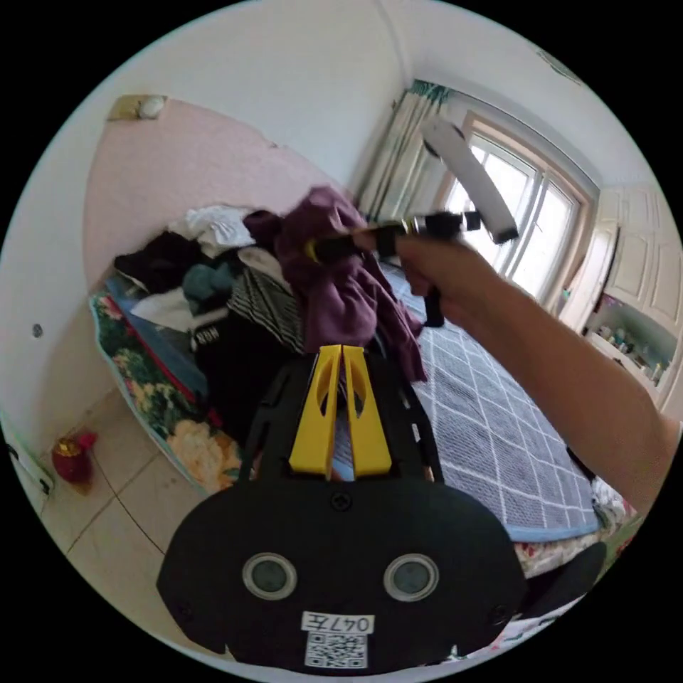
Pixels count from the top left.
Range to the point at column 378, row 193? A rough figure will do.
I'd estimate 1.54 m.
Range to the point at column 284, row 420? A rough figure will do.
I'd estimate 0.08 m.
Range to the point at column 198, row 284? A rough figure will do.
I'd estimate 0.26 m.
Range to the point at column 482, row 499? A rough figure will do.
I'd estimate 0.24 m.
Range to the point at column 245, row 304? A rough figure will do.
I'd estimate 0.24 m.
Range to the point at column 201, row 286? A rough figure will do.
I'd estimate 0.26 m.
